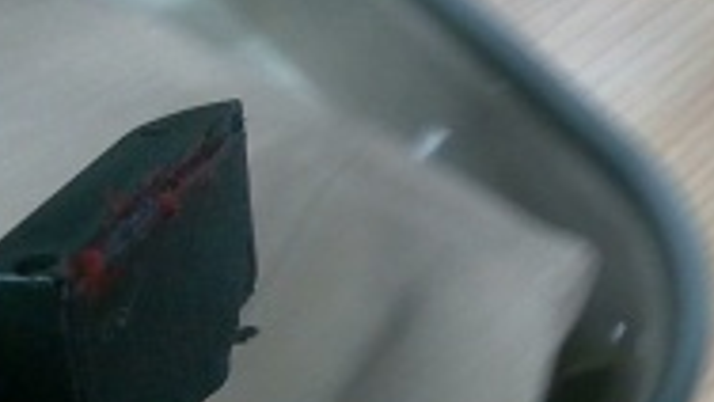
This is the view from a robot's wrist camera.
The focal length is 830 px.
1. Find the distance between the spot at pixel column 374, row 92 and the camera. (in inches) Reply in plain English.
I'd estimate 8.4 in.
2. What depth does the camera see the spot at pixel column 571, row 127 at (inches)? Reply in plain English.
5.9 in.
3. Estimate how far from the lens the spot at pixel column 465, row 77 is. (in inches) Reply in plain English.
The depth is 6.6 in.
4. How much more distant from the viewpoint is the spot at pixel column 674, row 62 than the spot at pixel column 446, row 146 (inches)? Reply in plain English.
2.1 in, approximately.
5. how far away is the spot at pixel column 374, row 92 from the spot at pixel column 674, row 62
(in inches) Reply in plain English.
4.0 in
6. Which one is more distant from the lens: the spot at pixel column 700, row 267 or the spot at pixel column 385, row 89? Reply in plain English.
The spot at pixel column 385, row 89 is farther.
